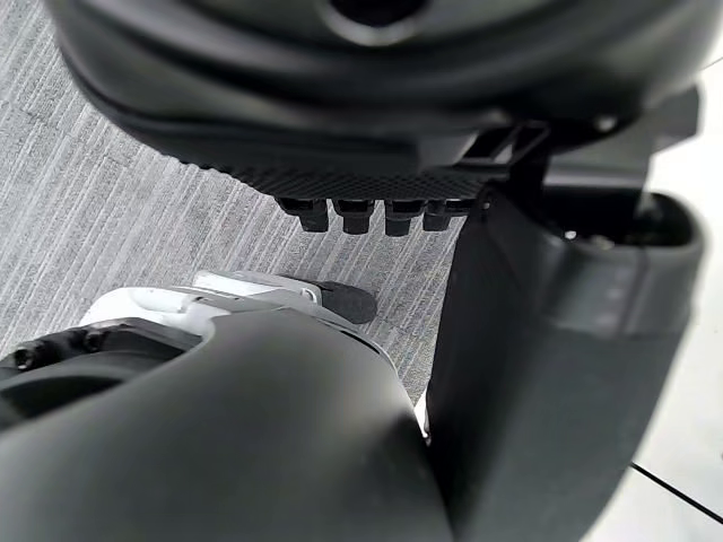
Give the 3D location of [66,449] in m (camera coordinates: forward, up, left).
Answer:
(0.049, -0.024, 0.047)

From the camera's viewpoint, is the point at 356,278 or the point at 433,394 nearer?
the point at 433,394

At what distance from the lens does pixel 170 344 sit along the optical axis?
0.151 meters

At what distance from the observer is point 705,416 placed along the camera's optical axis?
8.19 inches

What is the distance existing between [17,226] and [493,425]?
81.5cm

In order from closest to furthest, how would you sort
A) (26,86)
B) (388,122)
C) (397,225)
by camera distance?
1. (388,122)
2. (397,225)
3. (26,86)

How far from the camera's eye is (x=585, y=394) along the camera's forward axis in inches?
1.78

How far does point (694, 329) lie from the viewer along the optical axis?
0.786 feet

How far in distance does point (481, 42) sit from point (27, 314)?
831 mm

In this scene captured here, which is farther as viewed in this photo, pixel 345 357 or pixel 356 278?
pixel 356 278

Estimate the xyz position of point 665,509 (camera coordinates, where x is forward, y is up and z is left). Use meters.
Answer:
(0.202, -0.136, -0.176)

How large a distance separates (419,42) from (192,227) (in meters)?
0.638

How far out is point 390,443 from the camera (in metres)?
0.070

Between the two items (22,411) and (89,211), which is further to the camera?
(89,211)

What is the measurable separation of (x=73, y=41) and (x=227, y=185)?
0.603m

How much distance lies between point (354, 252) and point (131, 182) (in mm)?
395

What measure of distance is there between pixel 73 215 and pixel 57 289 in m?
0.134

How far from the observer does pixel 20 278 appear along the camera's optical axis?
0.564 m

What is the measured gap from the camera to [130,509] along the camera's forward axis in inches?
1.68

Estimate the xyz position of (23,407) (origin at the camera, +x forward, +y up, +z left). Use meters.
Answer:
(0.098, -0.036, 0.108)

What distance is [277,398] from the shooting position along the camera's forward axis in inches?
2.67

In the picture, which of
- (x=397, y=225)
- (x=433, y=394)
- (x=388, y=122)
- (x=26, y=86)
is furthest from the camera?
(x=26, y=86)

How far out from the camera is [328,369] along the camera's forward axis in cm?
7.9
